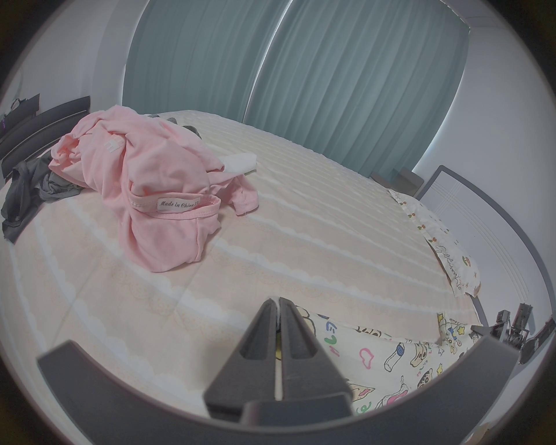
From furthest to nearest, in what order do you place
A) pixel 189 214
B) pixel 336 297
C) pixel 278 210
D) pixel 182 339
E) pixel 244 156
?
pixel 244 156, pixel 278 210, pixel 336 297, pixel 189 214, pixel 182 339

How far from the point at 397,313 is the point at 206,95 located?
1706 millimetres

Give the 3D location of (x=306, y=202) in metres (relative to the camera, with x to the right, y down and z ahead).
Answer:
(0.066, -0.047, 0.344)

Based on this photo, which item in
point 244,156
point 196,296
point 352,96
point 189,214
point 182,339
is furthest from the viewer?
point 352,96

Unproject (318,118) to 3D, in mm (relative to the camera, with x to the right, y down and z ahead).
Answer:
(328, -844, 1038)

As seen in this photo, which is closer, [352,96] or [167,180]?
[167,180]

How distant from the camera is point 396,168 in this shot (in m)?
1.210

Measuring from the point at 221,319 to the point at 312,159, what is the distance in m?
0.779

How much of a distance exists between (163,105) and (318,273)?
1914 millimetres

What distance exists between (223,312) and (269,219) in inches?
6.26

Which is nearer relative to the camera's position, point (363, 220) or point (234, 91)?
point (363, 220)

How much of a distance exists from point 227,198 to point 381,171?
159.8cm

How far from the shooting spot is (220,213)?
8.74 inches

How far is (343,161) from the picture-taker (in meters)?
1.232

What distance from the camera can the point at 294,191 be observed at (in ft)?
1.206

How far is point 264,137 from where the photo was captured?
77.0cm

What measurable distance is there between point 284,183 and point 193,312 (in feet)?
1.101

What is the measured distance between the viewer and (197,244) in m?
0.150

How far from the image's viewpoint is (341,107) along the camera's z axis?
960 mm

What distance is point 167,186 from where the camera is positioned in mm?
130

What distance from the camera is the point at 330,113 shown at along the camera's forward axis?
100.4cm

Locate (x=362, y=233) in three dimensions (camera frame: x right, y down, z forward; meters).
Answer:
(0.203, 0.026, 0.332)
